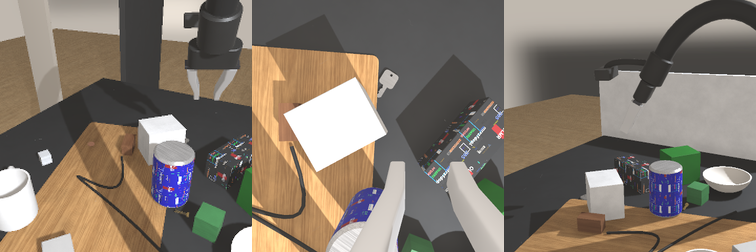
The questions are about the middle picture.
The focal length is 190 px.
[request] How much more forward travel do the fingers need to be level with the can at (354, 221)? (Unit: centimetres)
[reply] ~2.8 centimetres
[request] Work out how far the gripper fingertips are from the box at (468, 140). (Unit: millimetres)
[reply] ~141 millimetres
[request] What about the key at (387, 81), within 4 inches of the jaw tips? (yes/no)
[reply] no
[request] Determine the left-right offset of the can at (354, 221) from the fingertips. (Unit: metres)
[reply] 0.065 metres left
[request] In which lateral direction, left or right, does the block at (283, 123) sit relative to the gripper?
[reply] left
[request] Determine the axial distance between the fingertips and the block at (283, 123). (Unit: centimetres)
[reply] ~13.4 centimetres
